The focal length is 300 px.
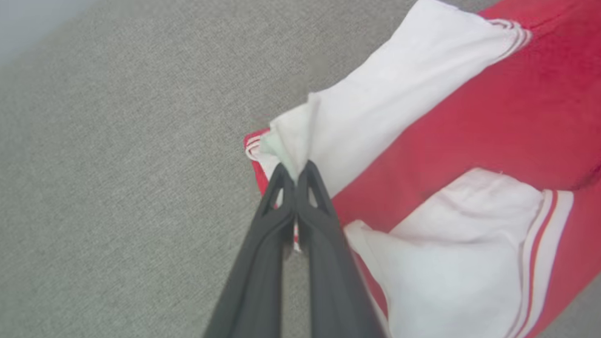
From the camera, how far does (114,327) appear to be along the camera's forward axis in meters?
0.21

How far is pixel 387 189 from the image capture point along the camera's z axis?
0.20 metres

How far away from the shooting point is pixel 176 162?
22.8cm

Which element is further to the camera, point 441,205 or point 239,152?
point 239,152

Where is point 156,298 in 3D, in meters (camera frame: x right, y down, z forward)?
(-0.098, 0.089, 0.210)

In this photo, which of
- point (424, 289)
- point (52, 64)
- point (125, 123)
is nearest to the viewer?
point (424, 289)

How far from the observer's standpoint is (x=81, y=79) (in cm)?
26.6

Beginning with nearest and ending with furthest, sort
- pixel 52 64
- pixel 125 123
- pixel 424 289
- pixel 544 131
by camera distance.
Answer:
pixel 424 289
pixel 544 131
pixel 125 123
pixel 52 64

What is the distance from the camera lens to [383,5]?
23.3 cm

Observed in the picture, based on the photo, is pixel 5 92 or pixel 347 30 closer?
pixel 347 30

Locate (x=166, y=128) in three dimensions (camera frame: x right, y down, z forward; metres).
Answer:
(-0.106, -0.033, 0.236)

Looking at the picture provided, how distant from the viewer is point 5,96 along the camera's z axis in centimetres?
28.4

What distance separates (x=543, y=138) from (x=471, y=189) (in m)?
0.07

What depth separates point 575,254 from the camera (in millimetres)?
174

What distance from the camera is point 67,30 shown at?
292 mm

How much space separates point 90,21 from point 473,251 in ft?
1.28

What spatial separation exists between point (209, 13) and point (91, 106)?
0.13 metres

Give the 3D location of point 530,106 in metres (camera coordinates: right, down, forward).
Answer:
(0.166, -0.045, 0.202)

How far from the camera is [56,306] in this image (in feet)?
0.72

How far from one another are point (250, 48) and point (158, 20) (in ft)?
0.33

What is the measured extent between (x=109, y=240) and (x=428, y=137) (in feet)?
0.80

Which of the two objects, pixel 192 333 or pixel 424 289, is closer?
pixel 424 289

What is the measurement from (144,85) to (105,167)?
0.07m
